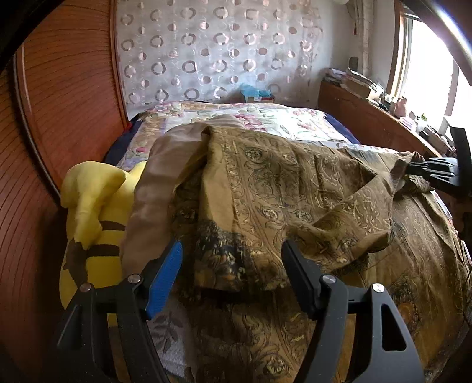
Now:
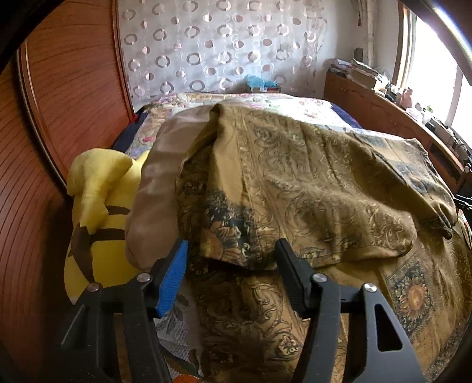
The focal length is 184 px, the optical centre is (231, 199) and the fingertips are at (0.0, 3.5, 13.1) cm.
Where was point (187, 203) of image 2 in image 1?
[180, 233]
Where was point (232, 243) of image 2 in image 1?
[225, 270]
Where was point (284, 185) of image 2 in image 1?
[271, 214]
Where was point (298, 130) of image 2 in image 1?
[289, 150]
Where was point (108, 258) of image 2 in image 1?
[103, 273]
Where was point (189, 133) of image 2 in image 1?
[182, 154]
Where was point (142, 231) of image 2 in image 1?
[137, 255]
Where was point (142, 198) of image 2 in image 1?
[135, 223]
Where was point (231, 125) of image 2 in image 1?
[220, 149]
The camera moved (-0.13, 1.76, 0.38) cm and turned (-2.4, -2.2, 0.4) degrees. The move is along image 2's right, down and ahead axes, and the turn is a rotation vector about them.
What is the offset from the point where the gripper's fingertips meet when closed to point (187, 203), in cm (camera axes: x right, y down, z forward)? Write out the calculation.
Match in image 1: (180, 233)
Lens distortion: small
Without the rotation = (180, 233) rotated by (2.4, 2.2, -0.4) degrees = (188, 225)
Disparity in y = 225 − 203 = 22 px
Pixels from centre = 225 − 199 = 26 px
Depth = (focal length × move down − pixels from centre × move ahead) / disparity = (184 × 1.76 − 26 × 0.38) / 22 = (323.84 − 9.88) / 22 = 313.96 / 22 = 14.3 cm
Right of the camera = (x − centre x) × depth / focal length = (187 − 231) × 14.3 / 184 = -3.4 cm
Down from the camera = (y − centre y) × depth / focal length = (203 − 199) × 14.3 / 184 = 0.3 cm
Offset = (right, down, depth) − fingertips = (-3.4, 0.3, 14.3) − (0.0, 3.5, 13.1) = (-3.4, -3.2, 1.2) cm
Between the fingers? no
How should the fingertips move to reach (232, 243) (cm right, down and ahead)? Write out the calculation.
Match in image 1: (225, 270)
Lens distortion: too large to triangulate
Depth by eye ≈ 11.3 cm
Right of the camera = (x − centre x) × depth / focal length = (232 − 231) × 11.3 / 184 = 0.1 cm
Down from the camera = (y − centre y) × depth / focal length = (243 − 199) × 11.3 / 184 = 2.7 cm
Offset = (right, down, depth) − fingertips = (0.1, 2.7, 11.3) − (0.0, 3.5, 13.1) = (0.1, -0.8, -1.8) cm
Between the fingers? maybe
